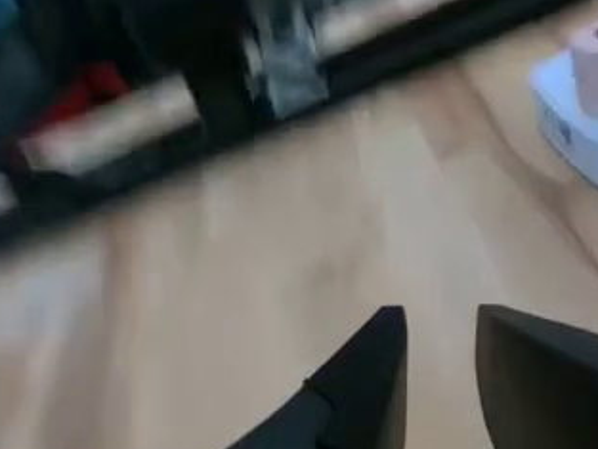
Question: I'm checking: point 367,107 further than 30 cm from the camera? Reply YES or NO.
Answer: YES

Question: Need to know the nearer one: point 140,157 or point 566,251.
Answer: point 566,251

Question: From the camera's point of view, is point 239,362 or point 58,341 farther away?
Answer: point 58,341

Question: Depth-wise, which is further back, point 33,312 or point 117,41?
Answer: point 117,41

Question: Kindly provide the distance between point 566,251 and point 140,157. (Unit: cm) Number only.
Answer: 36.1

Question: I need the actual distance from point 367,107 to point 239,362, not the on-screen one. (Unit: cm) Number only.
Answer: 23.5

